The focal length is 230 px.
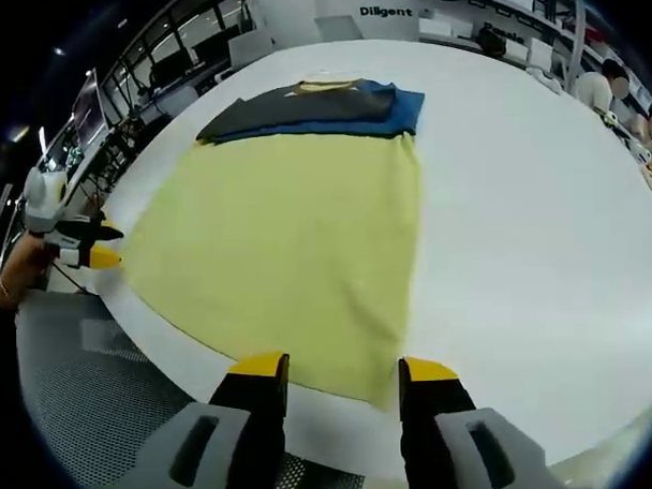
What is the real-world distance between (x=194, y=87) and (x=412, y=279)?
2.279 meters

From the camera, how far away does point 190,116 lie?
46.3 centimetres

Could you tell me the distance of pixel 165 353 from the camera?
144 millimetres

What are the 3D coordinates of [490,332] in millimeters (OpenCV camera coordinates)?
(106, 56, 109)

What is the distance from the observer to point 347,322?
0.441ft

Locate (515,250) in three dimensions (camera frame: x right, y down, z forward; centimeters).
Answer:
(14.8, 0.3, 13.2)

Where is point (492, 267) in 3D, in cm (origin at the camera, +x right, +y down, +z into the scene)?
(12.0, 1.5, 13.1)

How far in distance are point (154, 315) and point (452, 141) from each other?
1.186 ft

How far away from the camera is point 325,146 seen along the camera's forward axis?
0.758ft

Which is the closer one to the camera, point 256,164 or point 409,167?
point 409,167

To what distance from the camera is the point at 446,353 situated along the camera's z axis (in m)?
0.111

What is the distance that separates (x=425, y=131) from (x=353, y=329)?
9.03 inches

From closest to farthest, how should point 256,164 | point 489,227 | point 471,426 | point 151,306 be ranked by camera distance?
1. point 471,426
2. point 489,227
3. point 151,306
4. point 256,164

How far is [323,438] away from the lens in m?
0.098

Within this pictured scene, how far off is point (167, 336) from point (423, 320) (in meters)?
0.205

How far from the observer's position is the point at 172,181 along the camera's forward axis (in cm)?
27.8

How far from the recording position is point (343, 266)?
0.155 metres

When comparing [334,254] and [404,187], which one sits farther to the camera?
[404,187]

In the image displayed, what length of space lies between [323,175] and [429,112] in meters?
0.188

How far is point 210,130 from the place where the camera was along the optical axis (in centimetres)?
30.5

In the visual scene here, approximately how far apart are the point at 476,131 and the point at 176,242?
14.82 inches

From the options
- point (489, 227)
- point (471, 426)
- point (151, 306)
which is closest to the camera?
point (471, 426)

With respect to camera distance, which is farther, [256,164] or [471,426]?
[256,164]
